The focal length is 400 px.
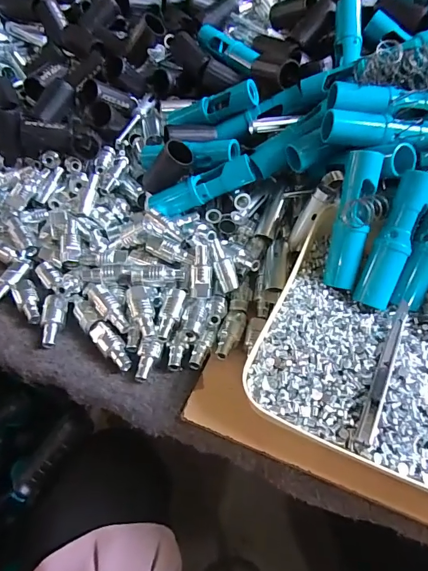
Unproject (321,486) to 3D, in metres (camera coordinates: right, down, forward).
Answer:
(0.084, 0.157, 0.310)

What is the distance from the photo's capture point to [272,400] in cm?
30.0

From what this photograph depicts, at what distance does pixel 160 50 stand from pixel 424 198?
0.426 metres

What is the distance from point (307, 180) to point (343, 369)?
0.237 meters

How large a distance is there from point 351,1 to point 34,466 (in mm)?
660

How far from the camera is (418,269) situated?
0.346 meters

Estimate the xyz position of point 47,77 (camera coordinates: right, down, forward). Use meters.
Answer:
(-0.216, -0.270, 0.516)

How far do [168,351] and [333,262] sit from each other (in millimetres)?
171

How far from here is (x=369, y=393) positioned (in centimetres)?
29.2

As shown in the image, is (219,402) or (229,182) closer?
(219,402)

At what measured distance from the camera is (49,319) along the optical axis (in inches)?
14.95

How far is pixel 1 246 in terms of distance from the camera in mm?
439

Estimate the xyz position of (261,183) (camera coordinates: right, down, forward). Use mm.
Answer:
(54, -117, 457)

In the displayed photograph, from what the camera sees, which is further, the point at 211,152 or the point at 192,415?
the point at 211,152

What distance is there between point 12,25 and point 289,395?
0.677 meters

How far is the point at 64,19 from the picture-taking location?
0.585 metres

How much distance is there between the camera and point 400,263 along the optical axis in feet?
1.122

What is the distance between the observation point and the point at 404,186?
33.9 cm

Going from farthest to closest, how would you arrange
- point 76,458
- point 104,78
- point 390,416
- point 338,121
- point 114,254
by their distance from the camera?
point 104,78 > point 76,458 > point 114,254 > point 338,121 > point 390,416

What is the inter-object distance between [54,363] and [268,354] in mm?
199

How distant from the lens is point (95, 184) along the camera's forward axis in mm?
464

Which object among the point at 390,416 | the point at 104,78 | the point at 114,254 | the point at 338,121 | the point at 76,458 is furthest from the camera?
the point at 104,78

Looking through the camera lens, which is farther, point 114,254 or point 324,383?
point 114,254
